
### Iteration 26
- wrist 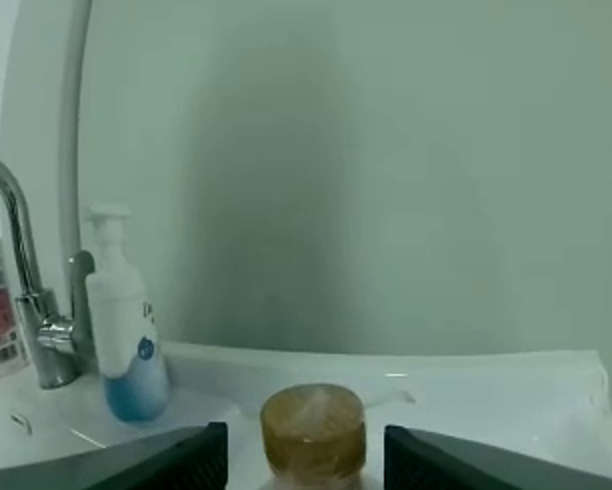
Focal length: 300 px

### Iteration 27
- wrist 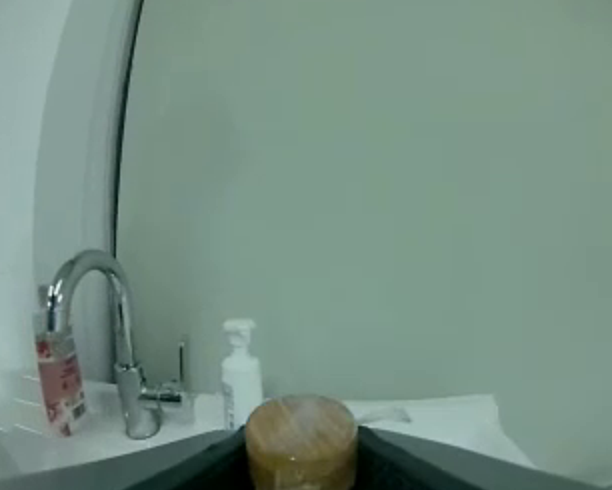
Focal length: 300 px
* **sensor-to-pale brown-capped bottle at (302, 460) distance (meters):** 0.073
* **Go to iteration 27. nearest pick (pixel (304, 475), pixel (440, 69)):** pixel (304, 475)
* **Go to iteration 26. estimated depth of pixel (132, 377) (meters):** 0.187
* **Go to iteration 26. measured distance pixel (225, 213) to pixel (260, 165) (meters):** 0.079
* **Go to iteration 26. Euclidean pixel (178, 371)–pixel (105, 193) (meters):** 0.401
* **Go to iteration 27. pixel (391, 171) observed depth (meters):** 0.504
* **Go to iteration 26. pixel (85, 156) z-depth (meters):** 0.491
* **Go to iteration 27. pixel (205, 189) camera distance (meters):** 0.535
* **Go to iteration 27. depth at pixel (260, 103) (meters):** 0.533
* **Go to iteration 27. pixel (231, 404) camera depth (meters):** 0.313
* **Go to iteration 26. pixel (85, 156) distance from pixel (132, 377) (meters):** 0.499
